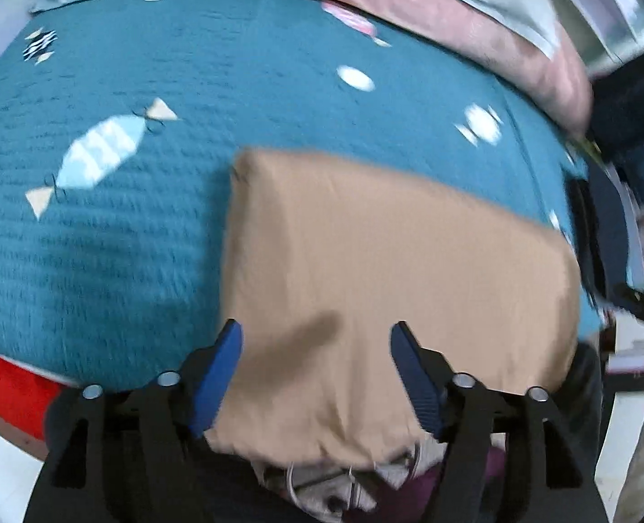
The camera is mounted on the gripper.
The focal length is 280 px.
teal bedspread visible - true
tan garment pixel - 384,288
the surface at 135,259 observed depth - 182 mm
